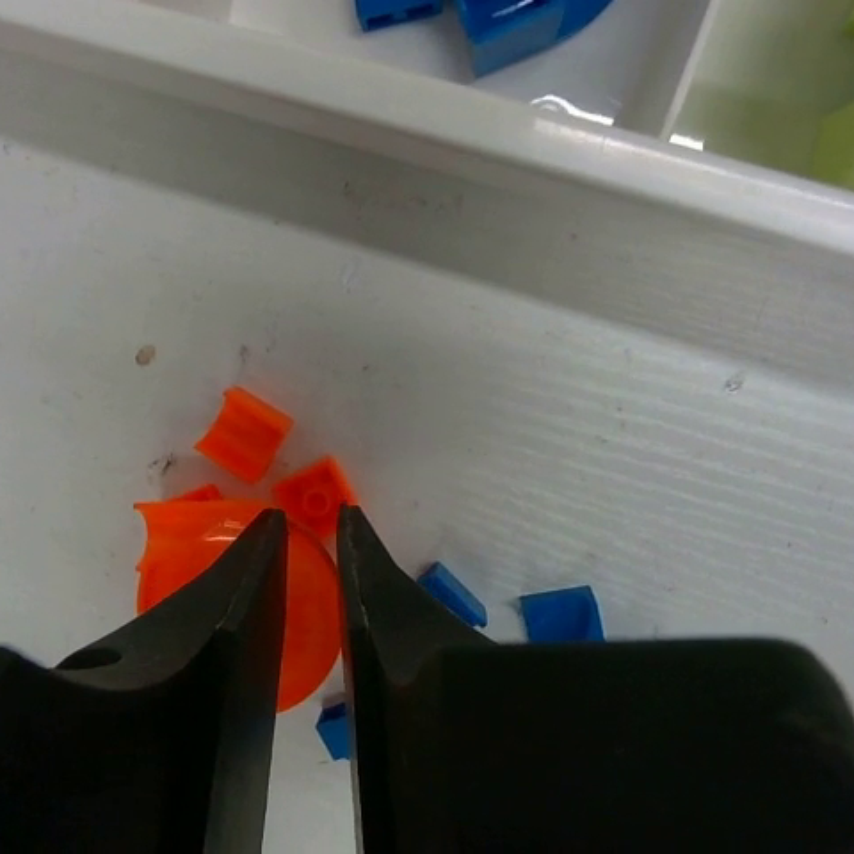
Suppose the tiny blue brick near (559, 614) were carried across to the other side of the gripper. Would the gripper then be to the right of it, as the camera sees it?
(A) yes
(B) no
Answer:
(A) yes
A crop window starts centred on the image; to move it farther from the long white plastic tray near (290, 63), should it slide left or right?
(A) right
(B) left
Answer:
(A) right
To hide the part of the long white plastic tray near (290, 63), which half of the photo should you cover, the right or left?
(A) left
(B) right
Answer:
(A) left
